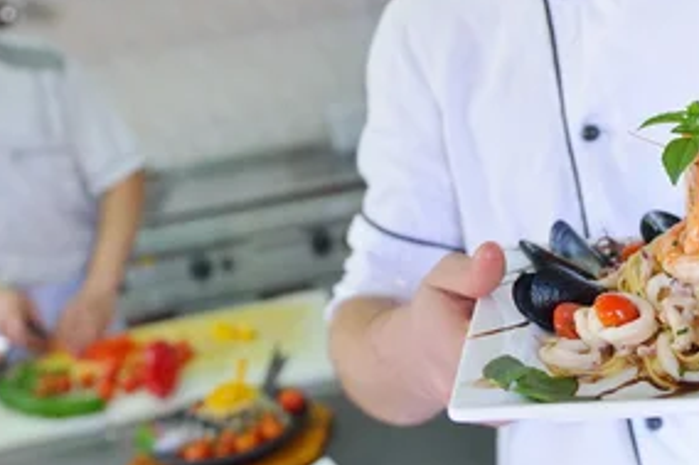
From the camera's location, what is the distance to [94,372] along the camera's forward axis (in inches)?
65.2

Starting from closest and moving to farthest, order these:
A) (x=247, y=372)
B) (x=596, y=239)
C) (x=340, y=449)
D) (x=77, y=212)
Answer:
1. (x=596, y=239)
2. (x=340, y=449)
3. (x=247, y=372)
4. (x=77, y=212)

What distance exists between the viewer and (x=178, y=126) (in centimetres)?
341

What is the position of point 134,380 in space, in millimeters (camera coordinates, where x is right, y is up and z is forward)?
(-324, -222, 1630)

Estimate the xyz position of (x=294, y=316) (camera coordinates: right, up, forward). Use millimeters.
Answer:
(-94, -144, 1831)

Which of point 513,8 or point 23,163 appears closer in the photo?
point 513,8

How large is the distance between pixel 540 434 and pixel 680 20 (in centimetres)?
41

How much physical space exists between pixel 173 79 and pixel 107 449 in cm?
206

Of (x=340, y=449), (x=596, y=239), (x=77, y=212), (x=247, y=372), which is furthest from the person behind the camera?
(x=77, y=212)

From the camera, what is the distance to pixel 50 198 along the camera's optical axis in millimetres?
2361

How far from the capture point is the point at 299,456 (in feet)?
4.38

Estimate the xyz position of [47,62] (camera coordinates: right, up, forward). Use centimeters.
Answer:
(-67, 38, 236)

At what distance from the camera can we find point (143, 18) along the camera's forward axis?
10.9 ft

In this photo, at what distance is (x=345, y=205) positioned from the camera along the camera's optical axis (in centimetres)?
295

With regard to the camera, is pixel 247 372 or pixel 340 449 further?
pixel 247 372

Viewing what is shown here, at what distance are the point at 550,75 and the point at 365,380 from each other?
0.33 m

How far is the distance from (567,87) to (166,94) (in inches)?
102

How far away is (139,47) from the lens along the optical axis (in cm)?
335

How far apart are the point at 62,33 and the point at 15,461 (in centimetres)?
213

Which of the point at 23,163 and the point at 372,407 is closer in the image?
the point at 372,407

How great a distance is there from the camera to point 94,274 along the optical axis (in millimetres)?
2086

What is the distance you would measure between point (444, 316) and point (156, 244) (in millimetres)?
2251

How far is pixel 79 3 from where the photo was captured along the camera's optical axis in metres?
3.31
